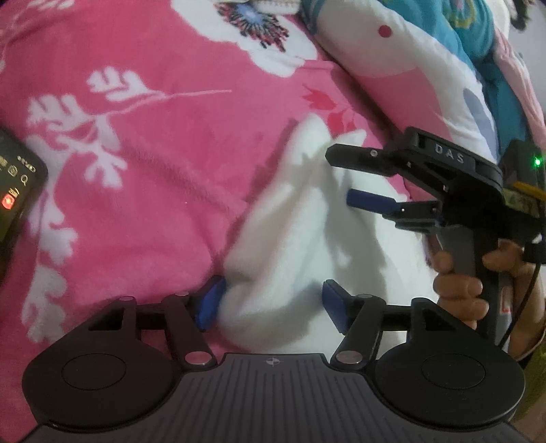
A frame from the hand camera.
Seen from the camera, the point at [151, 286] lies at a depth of 119 millimetres.
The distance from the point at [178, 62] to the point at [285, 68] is 153 millimetres.
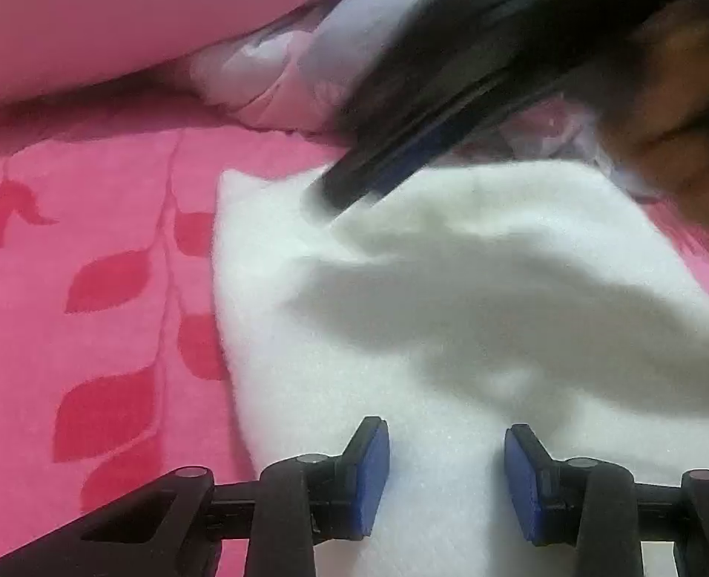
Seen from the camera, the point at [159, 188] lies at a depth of 341 millimetres.
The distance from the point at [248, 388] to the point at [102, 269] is 139 millimetres.
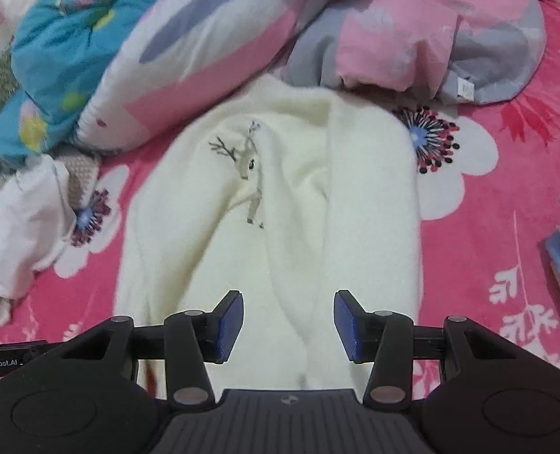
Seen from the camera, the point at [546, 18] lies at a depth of 479 millimetres.
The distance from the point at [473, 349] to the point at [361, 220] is 277 millimetres.
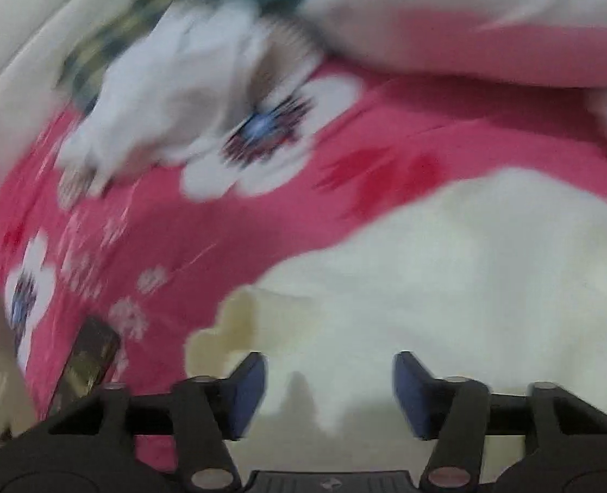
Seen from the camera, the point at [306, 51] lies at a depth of 473 millimetres.
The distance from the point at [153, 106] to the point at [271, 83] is 156 millimetres.
